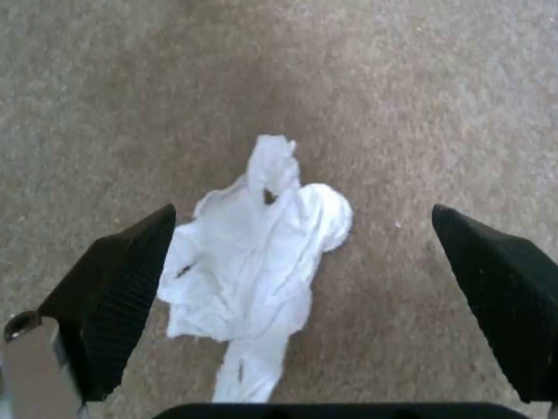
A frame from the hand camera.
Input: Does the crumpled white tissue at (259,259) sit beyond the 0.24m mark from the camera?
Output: No.
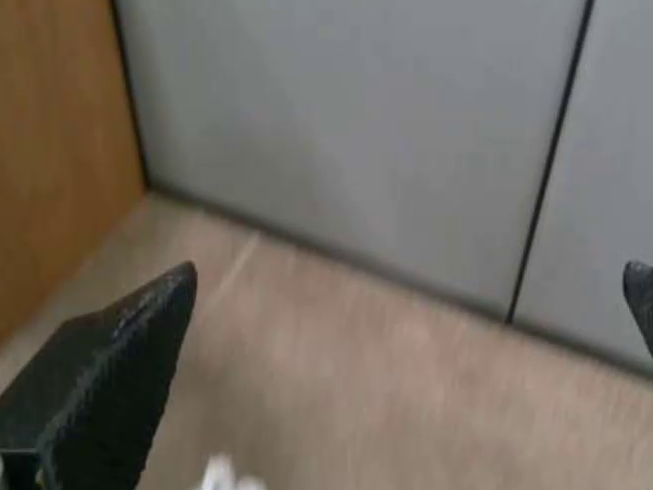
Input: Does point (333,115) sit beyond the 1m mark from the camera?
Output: No.
